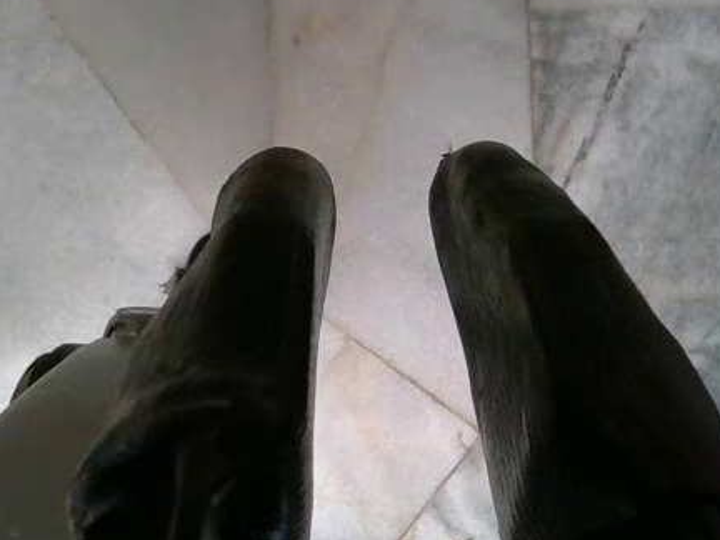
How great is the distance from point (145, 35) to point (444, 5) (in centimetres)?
27.2

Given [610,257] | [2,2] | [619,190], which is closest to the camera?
[610,257]

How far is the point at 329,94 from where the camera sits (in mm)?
616

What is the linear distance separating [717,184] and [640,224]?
8.8 cm

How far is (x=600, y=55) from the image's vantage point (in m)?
0.643

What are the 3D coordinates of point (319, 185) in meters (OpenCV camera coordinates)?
(-0.005, -0.011, 0.091)

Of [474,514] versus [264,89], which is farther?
[474,514]

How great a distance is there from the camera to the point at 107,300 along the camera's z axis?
612 mm

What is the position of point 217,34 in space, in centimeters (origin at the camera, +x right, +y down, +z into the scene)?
(-12.8, -21.2, 60.5)

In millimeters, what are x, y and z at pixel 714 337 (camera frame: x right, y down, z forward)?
(364, 69, 690)

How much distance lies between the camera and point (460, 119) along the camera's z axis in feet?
2.064

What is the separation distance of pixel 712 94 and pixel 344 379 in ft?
1.523

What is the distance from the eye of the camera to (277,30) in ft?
1.997

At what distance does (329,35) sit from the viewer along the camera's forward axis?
2.012ft

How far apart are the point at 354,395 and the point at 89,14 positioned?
0.427m

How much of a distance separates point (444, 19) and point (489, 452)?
1.955 ft

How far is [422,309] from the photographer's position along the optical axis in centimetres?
66.0

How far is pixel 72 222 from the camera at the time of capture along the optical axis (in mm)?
606

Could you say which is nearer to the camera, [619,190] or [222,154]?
[222,154]

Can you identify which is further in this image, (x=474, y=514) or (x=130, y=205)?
(x=474, y=514)

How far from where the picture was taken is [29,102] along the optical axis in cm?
59.7

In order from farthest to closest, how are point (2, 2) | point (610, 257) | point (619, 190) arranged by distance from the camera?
point (619, 190)
point (2, 2)
point (610, 257)

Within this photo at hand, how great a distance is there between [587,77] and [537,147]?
8.3cm
